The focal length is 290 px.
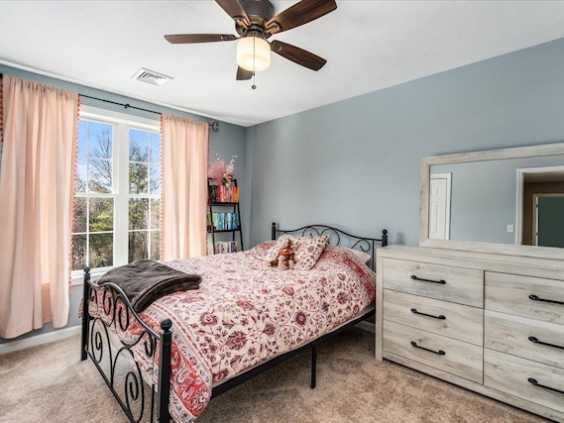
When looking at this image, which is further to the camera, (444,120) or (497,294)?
(444,120)

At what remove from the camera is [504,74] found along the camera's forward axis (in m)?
2.34

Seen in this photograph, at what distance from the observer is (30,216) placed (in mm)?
2705

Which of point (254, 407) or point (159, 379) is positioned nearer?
point (159, 379)

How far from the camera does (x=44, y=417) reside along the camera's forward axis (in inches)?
71.9

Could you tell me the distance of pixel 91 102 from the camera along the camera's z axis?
313 centimetres

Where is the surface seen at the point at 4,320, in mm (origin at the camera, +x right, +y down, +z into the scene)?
(-2414, 950, 2598)

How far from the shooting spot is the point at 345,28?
202 centimetres

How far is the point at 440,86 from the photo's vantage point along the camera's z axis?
8.81 ft

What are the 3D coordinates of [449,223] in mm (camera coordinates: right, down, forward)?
(1485, 106, 2567)

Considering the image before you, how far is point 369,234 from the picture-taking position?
315 cm

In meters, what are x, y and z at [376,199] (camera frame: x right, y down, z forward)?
(1.01, -0.13, 3.10)

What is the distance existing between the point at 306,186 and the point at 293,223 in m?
0.53

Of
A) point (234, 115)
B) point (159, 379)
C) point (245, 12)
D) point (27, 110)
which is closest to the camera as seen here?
point (159, 379)

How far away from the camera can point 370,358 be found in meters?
2.56

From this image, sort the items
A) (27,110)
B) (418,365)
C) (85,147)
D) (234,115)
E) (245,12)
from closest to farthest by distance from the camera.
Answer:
1. (245,12)
2. (418,365)
3. (27,110)
4. (85,147)
5. (234,115)

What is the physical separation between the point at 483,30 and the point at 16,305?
4.33 m

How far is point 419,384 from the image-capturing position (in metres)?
2.15

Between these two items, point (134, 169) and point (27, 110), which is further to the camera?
point (134, 169)

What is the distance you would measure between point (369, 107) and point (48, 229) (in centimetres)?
343

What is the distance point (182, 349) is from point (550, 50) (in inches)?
126

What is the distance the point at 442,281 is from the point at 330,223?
1.52 metres

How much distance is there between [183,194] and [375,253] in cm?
241
